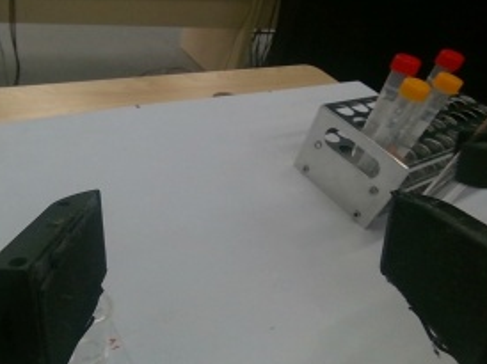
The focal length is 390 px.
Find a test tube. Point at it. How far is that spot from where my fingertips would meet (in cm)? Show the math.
Where the fingertips would meet: pixel (238, 214), depth ≈ 11.2 cm
Test tube: pixel (447, 82), depth ≈ 32.4 cm
Forward = object depth - fingertip depth = 32.4 - 11.2 = 21.2 cm
Right of the fingertips ≈ 19.6 cm
Down from the fingertips ≈ -10.8 cm
Total distance = √(forward² + right² + down²) = √(21.2² + 19.6² + (-10.8)²) = 30.8 cm
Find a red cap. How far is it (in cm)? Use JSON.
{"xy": [404, 64], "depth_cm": 31.9}
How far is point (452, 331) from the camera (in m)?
0.077
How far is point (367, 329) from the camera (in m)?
0.276
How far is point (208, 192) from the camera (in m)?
0.350
